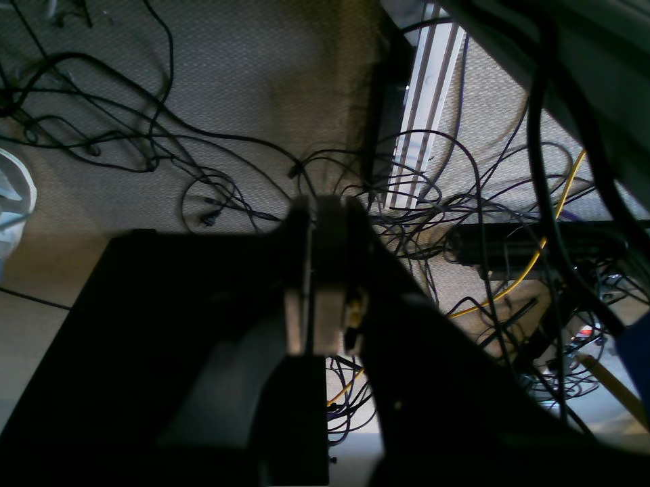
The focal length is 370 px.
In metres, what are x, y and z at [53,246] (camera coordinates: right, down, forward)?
(-0.648, 0.008, 0.864)

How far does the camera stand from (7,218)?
0.715 meters

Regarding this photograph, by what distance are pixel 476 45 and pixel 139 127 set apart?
0.585 meters

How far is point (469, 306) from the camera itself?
1027 millimetres

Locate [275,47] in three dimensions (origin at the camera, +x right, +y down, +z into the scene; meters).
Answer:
(-0.076, -0.299, 0.561)

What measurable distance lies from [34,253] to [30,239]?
0.053 meters

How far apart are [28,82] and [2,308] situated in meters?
0.693

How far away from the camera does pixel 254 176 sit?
71.3cm

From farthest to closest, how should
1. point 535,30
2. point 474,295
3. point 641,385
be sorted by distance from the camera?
point 474,295, point 535,30, point 641,385

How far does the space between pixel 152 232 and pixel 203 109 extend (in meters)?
0.332

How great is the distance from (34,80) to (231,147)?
0.333m

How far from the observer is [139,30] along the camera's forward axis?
548 millimetres

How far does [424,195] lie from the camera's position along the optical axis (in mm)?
767

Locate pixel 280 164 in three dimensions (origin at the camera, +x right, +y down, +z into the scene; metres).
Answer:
(-0.084, -0.148, 0.695)

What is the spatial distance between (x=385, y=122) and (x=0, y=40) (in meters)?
0.622

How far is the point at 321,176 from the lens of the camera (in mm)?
708

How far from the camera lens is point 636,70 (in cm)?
16.0

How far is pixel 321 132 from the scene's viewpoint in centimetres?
64.9

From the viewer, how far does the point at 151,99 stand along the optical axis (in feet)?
2.025

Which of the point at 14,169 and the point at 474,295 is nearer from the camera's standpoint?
the point at 14,169

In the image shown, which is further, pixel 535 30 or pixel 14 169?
pixel 14 169

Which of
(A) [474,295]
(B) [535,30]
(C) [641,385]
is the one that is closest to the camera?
(C) [641,385]

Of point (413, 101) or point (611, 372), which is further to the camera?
point (611, 372)
